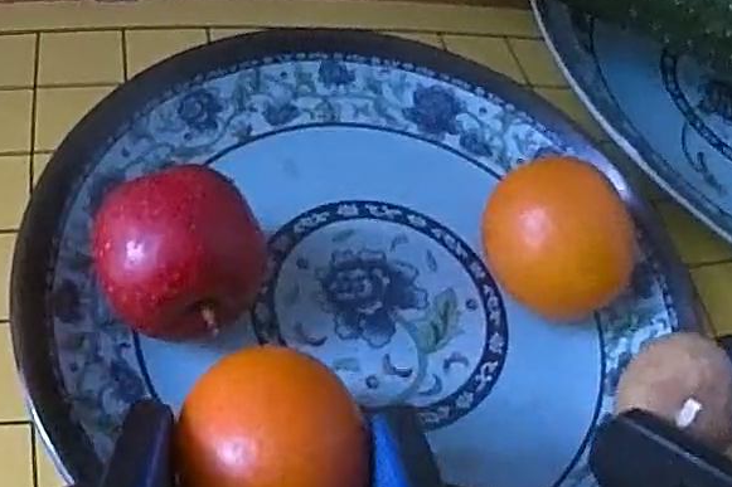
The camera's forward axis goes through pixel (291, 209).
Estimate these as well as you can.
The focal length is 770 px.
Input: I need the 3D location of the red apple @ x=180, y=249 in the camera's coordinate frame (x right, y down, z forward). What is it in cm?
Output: (-1.4, 0.4, 13.1)
